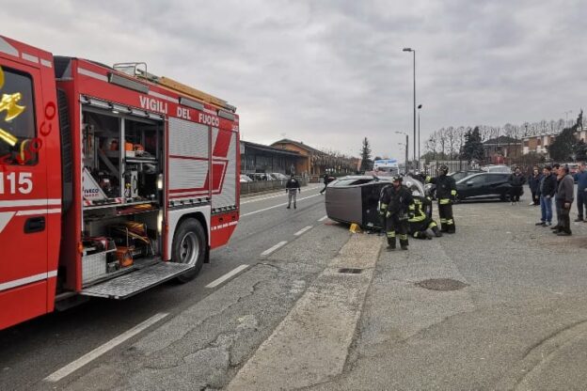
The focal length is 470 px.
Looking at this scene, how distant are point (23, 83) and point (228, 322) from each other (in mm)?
3043

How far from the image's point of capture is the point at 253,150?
6462 cm

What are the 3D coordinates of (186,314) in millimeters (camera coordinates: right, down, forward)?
(-1242, 1384, 5441)

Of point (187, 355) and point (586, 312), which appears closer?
point (187, 355)

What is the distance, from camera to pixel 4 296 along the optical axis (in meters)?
3.73

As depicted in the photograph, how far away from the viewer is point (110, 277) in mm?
5266

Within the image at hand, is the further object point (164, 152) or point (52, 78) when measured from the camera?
point (164, 152)

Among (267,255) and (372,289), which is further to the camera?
(267,255)

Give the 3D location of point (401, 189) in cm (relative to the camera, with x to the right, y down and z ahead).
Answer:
(227, -13, 988)

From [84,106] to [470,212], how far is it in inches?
608

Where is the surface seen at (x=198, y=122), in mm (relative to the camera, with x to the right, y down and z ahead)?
(-1421, -1095, 7031)

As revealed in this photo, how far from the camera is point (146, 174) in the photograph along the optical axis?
621 centimetres

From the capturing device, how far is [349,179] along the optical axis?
13.1 meters

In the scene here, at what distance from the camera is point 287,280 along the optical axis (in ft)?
23.1

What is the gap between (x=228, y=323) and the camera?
5070 millimetres

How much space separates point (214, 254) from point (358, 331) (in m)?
4.99

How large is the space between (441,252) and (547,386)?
5.90m

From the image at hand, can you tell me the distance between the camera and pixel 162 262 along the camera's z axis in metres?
6.28

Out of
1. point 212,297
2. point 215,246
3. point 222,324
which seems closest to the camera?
point 222,324

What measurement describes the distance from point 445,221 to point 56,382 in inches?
393

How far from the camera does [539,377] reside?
3688 millimetres

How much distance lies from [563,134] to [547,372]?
86.4 m

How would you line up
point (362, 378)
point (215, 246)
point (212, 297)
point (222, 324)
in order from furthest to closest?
point (215, 246)
point (212, 297)
point (222, 324)
point (362, 378)
